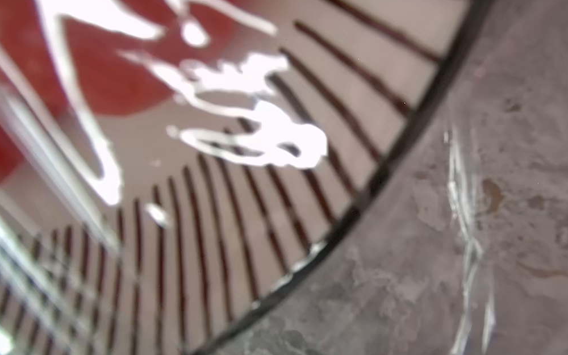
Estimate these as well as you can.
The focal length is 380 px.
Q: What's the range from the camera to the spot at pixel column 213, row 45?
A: 8.0 cm.
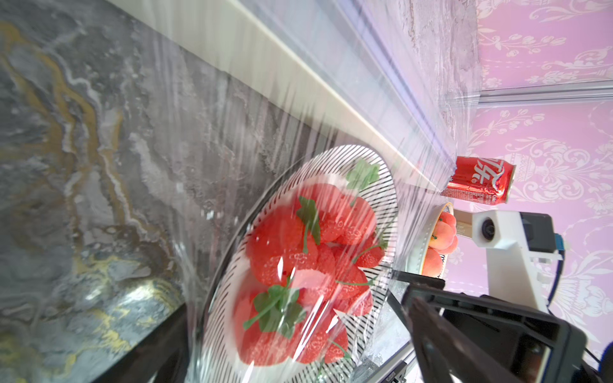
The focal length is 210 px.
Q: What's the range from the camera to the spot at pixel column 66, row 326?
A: 8.8 cm.
